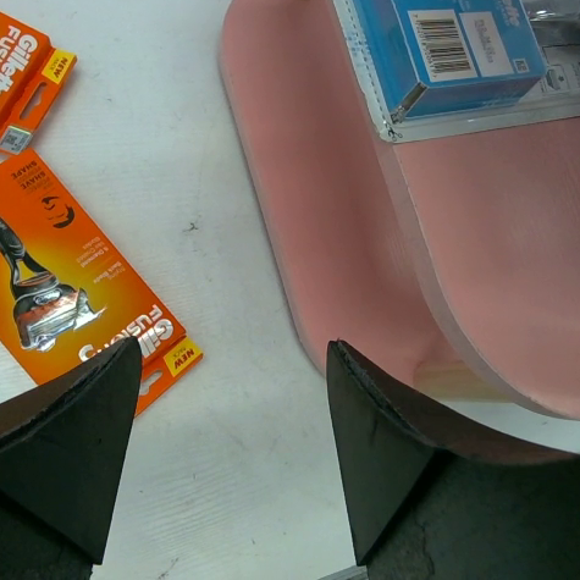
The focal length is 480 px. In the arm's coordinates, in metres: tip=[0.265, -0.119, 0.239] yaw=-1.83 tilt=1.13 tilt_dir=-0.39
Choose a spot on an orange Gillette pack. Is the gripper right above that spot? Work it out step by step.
Orange Gillette pack: pixel (14, 241)
Spot straight below the gripper: (174, 378)
Offset right in the picture ≈ -0.115 m
Offset up in the picture ≈ 0.090 m
Picture right, in the arm's axes = (cos(yaw), sin(yaw)) = (cos(-1.83), sin(-1.83)) = (-0.256, -0.967)
Picture up, in the arm's axes = (-sin(yaw), cos(yaw)) = (0.967, -0.256)
Move = offset right × picture right + offset up × picture up = -0.115 × (-0.256, -0.967) + 0.090 × (0.967, -0.256) = (0.116, 0.088) m
Target = tip + move = (0.265, -0.119) + (0.116, 0.088) = (0.381, -0.031) m
Distance to move = √(0.116² + 0.088²) = 0.146 m
Lined up (within 0.02 m)? 0.146 ≥ 0.02, so no
